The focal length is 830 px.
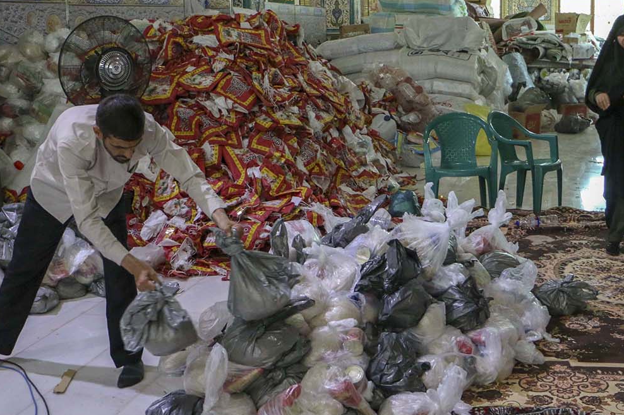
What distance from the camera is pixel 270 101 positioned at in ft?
20.3

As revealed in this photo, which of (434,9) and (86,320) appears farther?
(434,9)

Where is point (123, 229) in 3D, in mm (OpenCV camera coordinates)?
(-771, 89, 3442)

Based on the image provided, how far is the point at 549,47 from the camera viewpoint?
43.0ft

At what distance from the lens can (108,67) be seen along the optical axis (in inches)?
206

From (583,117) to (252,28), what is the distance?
635cm

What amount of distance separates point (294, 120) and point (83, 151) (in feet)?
10.9

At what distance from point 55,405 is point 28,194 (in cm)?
84

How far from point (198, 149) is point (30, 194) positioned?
8.18 ft

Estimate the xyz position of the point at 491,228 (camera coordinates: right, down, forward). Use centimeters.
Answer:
(90, 11, 411)

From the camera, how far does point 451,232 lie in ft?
12.2

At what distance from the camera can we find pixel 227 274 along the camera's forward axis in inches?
192

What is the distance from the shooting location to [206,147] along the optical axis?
18.8ft

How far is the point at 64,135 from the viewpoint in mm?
2979

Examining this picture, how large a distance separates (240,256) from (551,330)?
170 cm

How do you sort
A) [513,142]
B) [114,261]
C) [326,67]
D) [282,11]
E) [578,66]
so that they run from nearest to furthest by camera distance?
[114,261], [513,142], [326,67], [282,11], [578,66]

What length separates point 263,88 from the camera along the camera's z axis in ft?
20.5

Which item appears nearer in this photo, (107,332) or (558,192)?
(107,332)

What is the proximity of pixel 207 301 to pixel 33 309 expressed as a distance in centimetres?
88

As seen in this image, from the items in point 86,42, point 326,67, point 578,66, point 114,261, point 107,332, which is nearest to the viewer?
point 114,261

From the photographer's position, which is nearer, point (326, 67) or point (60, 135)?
point (60, 135)

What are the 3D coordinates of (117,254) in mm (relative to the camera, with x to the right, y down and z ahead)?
(-676, 164, 2923)

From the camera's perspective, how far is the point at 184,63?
6352 millimetres
